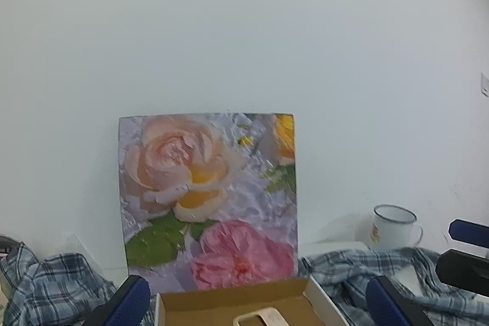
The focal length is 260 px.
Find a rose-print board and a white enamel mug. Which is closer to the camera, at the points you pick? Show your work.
Rose-print board: at (207, 186), depth: about 41.3 cm
White enamel mug: at (393, 224), depth: about 51.0 cm
Compare the depths: 41.3 < 51.0
Answer: rose-print board
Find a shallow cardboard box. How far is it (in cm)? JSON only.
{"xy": [181, 314], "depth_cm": 35.3}
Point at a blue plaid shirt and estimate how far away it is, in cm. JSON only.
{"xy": [57, 291], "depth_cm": 28.9}
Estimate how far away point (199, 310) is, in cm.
36.6
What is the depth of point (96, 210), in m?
0.42
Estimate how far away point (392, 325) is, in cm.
8.1
